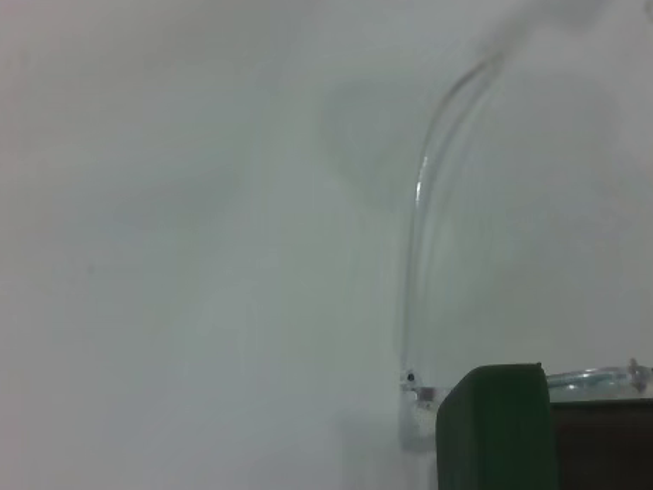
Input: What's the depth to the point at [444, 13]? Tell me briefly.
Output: Approximately 36.2 cm.
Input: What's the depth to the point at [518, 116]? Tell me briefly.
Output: Approximately 33.2 cm.
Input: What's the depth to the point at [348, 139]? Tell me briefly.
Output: Approximately 35.9 cm.
